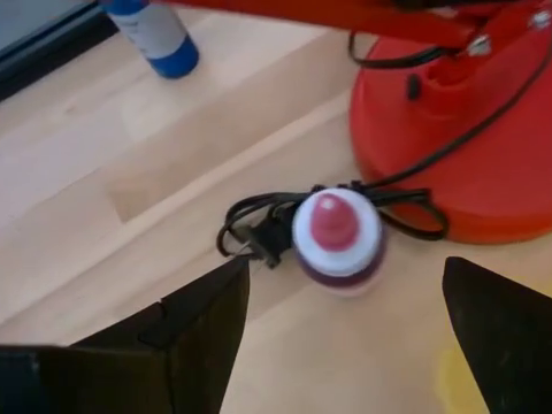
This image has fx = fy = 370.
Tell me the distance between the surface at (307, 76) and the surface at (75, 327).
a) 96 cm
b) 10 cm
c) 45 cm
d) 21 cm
d)
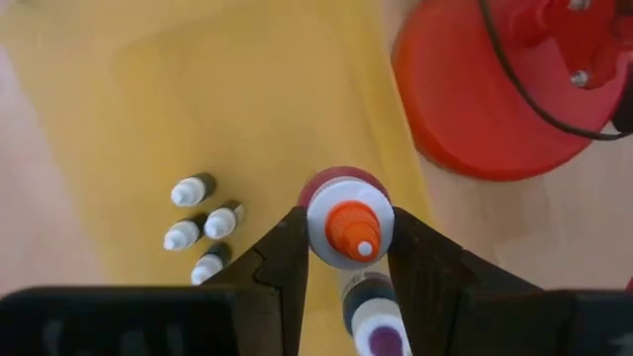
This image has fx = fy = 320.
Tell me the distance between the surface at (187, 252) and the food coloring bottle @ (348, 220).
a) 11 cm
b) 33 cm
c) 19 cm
c)
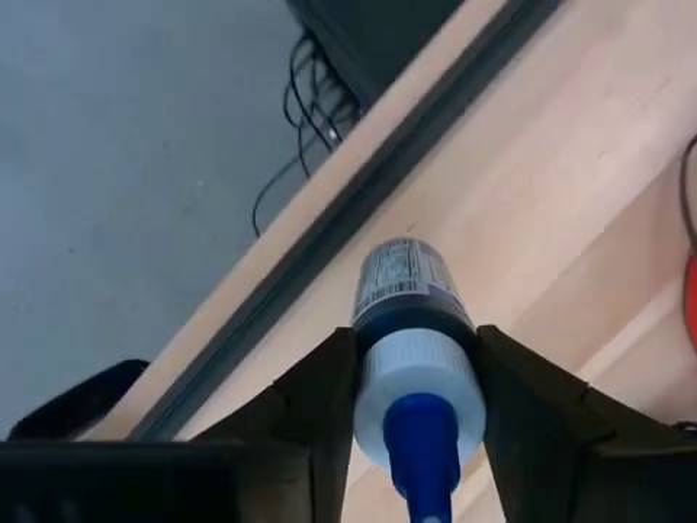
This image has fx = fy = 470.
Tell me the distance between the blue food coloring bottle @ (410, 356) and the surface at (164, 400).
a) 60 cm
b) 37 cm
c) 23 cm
c)
